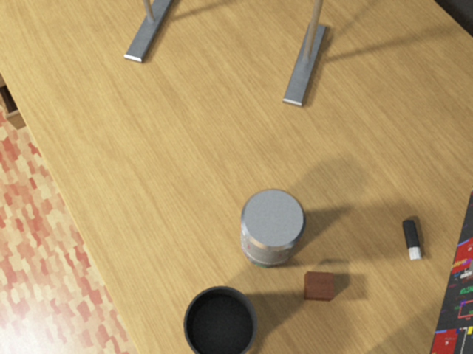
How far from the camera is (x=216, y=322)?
0.54 m

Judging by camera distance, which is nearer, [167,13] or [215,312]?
[215,312]

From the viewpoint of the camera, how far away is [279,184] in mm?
617

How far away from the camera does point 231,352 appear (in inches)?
20.81

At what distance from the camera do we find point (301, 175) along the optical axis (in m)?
0.62

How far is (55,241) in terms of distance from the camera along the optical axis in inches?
50.79

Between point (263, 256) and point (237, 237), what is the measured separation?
8.9cm

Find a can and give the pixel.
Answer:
(271, 227)

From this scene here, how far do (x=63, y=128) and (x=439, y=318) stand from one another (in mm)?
586

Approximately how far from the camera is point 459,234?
23.11 inches

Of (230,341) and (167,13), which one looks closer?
(230,341)

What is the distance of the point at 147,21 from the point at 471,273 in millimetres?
604

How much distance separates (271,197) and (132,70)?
1.148 feet

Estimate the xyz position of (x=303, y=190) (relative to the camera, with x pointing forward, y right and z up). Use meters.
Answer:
(0.614, 0.095, -0.019)

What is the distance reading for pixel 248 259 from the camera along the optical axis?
0.57 meters

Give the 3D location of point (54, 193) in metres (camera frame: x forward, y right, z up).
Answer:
(1.349, -0.570, -0.052)

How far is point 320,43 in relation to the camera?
2.294 feet

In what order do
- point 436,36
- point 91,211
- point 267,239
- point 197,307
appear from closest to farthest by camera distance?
point 267,239 → point 197,307 → point 91,211 → point 436,36
